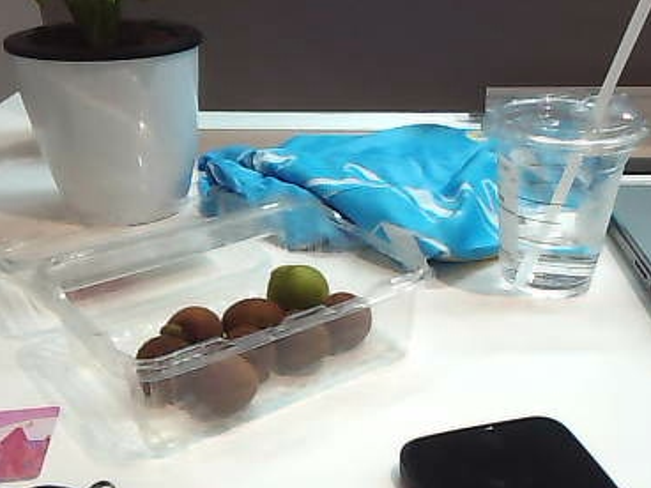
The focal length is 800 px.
From the viewpoint of this photo, the spot at pixel (15, 145) is 80 cm away.
Looking through the camera, the spot at pixel (84, 73) is about 54 cm away.
Comparing the spot at pixel (184, 41) with the spot at pixel (278, 142), the object at greater depth is the spot at pixel (278, 142).
The range from the camera to the spot at pixel (589, 188) is 46 cm.
The distance between the lens and the spot at pixel (4, 110) is 92 cm.
The camera sees the spot at pixel (89, 29) at a depth of 59 cm.
